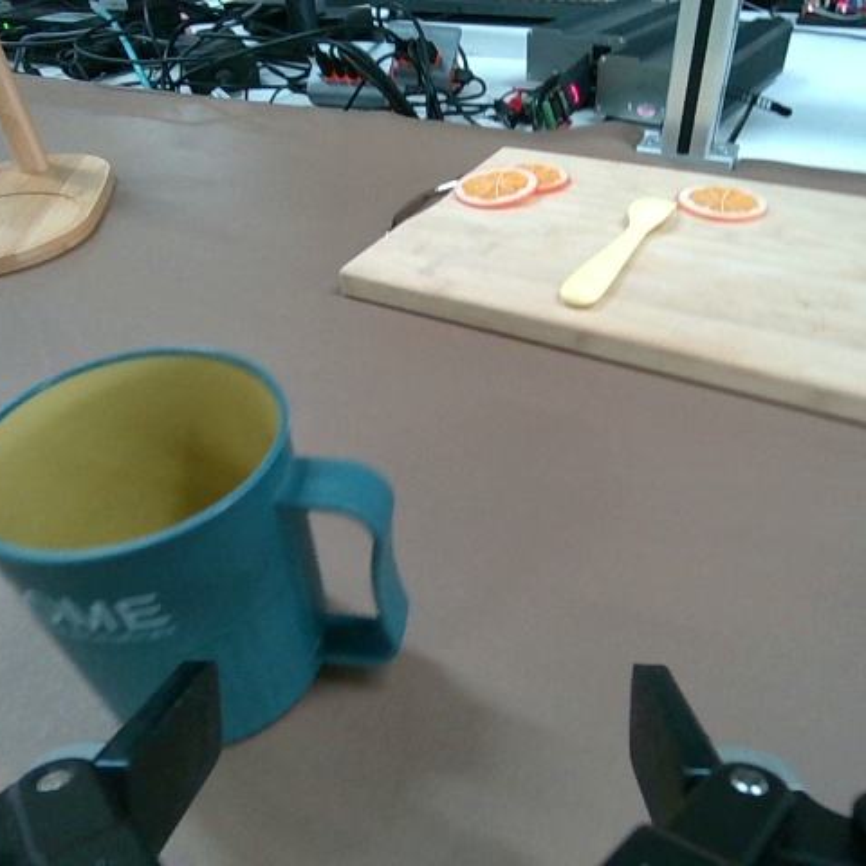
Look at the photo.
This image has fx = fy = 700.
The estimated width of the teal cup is 0.076 m.
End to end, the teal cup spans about 0.119 m.
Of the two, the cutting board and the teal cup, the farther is the cutting board.
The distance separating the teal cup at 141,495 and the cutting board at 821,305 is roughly 0.340 m.
